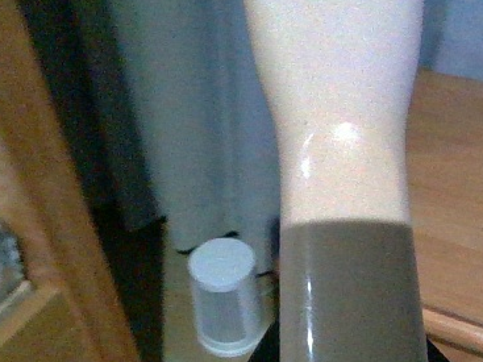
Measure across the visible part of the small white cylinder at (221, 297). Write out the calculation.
True size ≈ 8.3 cm
Endpoints: (193, 302), (259, 292)
Apparent size = sqrt((259 - 193)^2 + (302 - 292)^2) = 67 px
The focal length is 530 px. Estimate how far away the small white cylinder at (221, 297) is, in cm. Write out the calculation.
Depth = focal length * true size / apparent size = 530 * 8.3 / 67 = 65.7 cm
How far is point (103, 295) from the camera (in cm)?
50.2
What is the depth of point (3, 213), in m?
0.416
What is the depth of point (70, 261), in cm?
44.4
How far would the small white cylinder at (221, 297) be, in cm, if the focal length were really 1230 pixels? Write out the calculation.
Depth = focal length * true size / apparent size = 1230 * 8.3 / 67 = 152.4 cm
